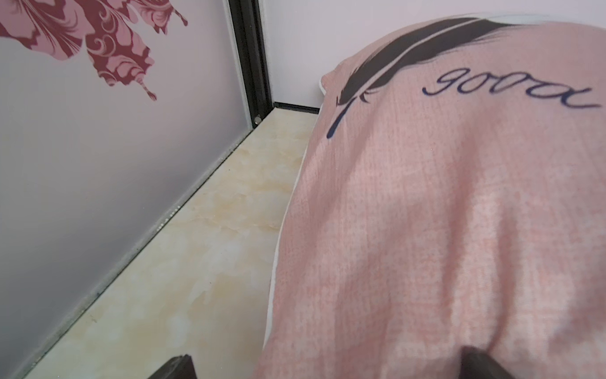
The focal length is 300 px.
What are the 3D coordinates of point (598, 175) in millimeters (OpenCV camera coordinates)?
(103, -5, 97)

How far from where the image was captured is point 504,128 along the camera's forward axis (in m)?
0.122

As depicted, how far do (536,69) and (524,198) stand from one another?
0.079 meters

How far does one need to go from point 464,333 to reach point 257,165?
14.06 inches

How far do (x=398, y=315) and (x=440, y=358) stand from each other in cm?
1.7

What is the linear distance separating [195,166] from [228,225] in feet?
0.424

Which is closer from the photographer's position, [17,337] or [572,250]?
[572,250]

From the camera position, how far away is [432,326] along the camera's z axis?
95 mm

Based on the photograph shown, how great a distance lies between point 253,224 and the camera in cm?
33.3

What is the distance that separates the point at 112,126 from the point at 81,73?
0.051 meters

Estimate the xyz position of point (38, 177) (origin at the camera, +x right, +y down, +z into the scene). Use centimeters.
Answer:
(-21.5, -0.8, 26.0)

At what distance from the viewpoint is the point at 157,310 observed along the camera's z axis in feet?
0.856

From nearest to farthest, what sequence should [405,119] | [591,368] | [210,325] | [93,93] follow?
[591,368]
[405,119]
[210,325]
[93,93]

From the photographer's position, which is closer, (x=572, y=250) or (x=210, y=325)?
(x=572, y=250)

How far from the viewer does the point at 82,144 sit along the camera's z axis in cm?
29.1

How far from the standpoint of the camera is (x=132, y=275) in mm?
295

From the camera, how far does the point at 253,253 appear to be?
0.978ft

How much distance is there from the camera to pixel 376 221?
0.422ft

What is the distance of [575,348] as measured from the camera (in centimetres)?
7.6

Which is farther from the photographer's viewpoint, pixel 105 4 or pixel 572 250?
pixel 105 4

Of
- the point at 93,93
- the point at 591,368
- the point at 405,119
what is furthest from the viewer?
the point at 93,93

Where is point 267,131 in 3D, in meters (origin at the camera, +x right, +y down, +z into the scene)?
(-0.054, -0.085, 0.485)

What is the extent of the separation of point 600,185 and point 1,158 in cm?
35.2
